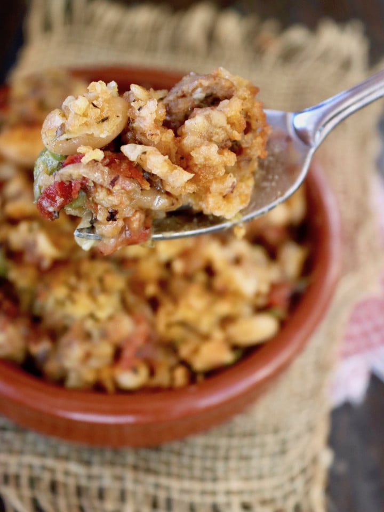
Operator: Please tell me the depth of the white bean @ (85, 120) as seen from the camera.
Robot: ~0.175m
Operator: Please tell me the depth of the food on spoon @ (151, 154) as seen from the camera.
Robot: ~0.173m
Operator: What gripper opening do I need for the white bean @ (85, 120)?
Robot: ~0.013m
Operator: bigger one? the food on spoon @ (151, 154) vs the white bean @ (85, 120)
Robot: the food on spoon
